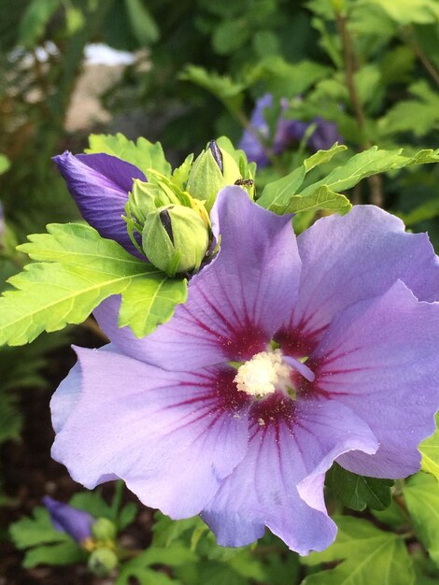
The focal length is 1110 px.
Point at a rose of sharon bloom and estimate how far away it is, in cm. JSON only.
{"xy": [101, 192], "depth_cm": 27.3}
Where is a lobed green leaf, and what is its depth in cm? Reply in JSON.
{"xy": [132, 151], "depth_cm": 32.4}
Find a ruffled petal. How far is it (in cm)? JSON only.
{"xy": [225, 293], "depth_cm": 27.3}
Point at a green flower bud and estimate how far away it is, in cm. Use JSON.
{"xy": [175, 239], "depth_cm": 25.7}
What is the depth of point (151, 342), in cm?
26.9
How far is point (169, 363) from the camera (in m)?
0.273
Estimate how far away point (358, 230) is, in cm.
26.8
